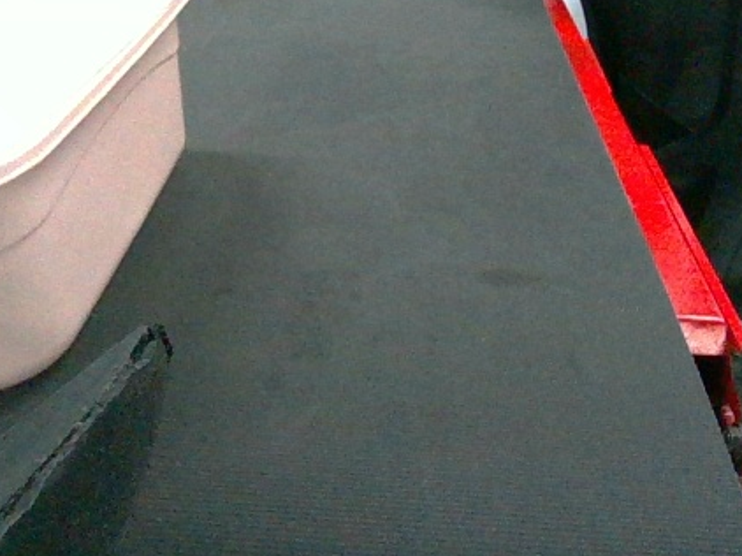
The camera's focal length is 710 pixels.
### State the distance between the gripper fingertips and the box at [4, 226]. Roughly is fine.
approximately 27 centimeters

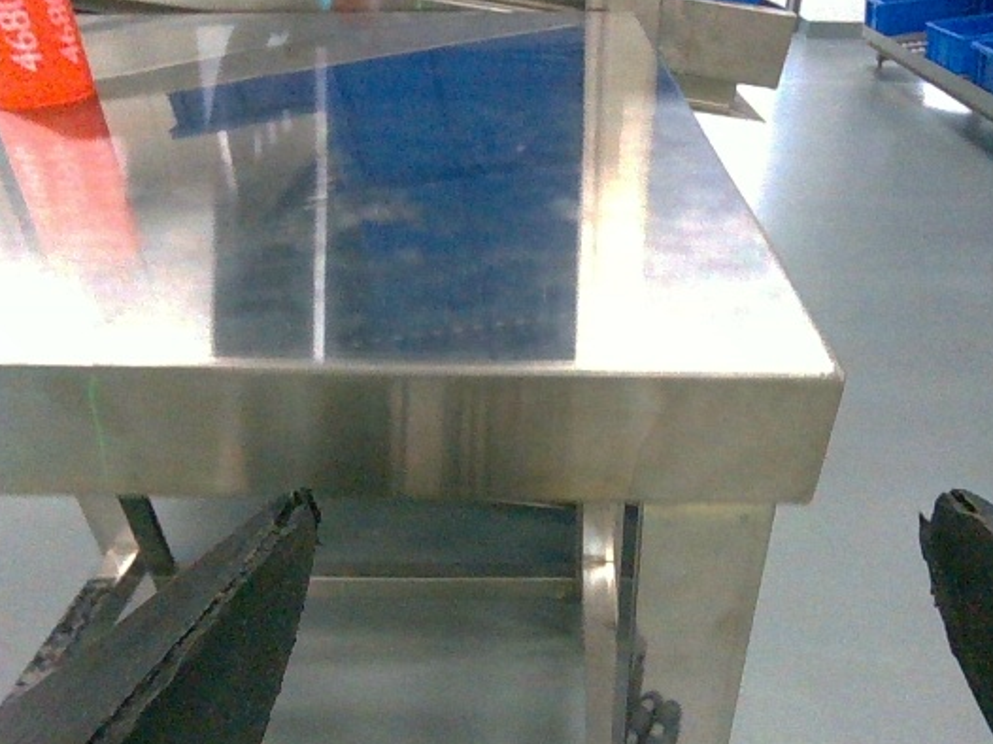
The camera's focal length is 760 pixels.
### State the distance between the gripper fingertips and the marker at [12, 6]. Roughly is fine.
approximately 39 centimeters

